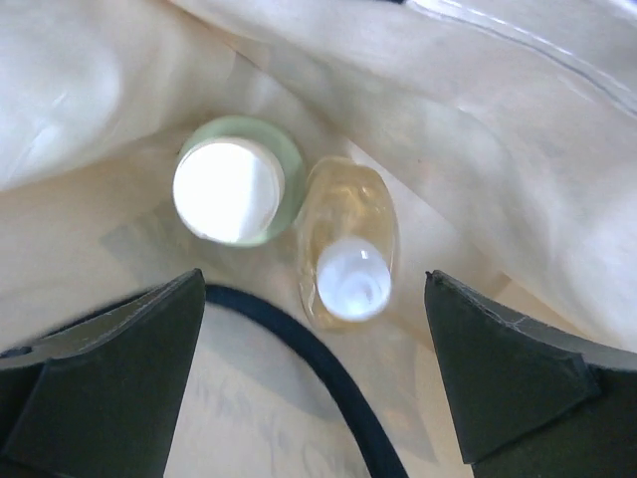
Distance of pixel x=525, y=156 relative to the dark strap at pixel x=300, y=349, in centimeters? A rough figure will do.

16 cm

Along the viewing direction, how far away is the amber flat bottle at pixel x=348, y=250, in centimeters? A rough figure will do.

16 cm

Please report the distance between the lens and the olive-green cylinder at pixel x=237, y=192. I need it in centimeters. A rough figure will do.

17 cm

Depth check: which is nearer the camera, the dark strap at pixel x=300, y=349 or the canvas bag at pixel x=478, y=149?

The canvas bag

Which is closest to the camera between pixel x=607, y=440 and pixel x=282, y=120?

Pixel x=607, y=440

